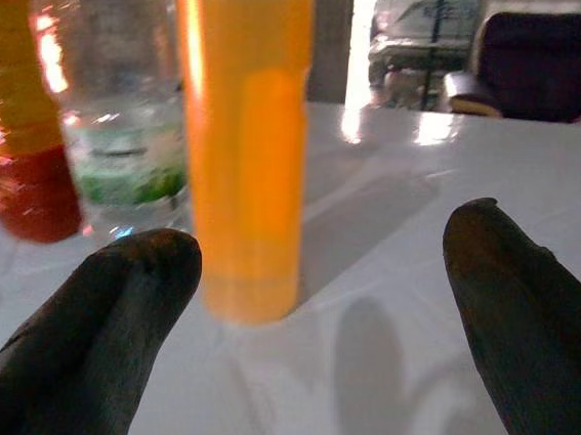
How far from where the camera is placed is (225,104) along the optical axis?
15.0cm

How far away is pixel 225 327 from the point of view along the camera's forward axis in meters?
0.200

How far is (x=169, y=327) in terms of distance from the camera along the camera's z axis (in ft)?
0.287

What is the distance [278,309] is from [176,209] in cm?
7.2

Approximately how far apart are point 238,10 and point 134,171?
9.0 cm

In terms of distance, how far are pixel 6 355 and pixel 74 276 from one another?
0.052 ft

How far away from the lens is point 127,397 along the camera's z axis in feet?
0.225

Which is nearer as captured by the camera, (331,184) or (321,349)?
(321,349)

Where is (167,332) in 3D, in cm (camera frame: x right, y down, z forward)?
(-2.6, 2.4, 8.7)

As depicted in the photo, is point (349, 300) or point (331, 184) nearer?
point (349, 300)

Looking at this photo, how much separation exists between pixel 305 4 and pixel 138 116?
86mm

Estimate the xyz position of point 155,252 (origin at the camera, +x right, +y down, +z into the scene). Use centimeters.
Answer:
(-2.6, 0.7, 7.9)

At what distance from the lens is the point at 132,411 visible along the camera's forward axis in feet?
0.237

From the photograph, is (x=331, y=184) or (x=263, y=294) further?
(x=331, y=184)

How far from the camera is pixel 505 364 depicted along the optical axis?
0.074m

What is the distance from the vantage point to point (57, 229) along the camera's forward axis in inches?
10.21

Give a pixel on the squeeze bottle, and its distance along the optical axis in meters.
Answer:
(247, 142), 0.155 meters

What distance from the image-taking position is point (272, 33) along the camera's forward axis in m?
0.140
